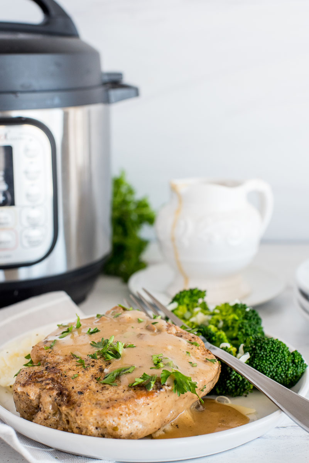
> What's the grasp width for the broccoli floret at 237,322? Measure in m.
Roughly 0.044 meters
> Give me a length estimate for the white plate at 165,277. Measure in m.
Roughly 0.161 meters
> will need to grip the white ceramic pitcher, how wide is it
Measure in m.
Roughly 0.106 meters
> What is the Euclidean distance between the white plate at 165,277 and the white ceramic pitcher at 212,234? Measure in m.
Roughly 0.116 meters
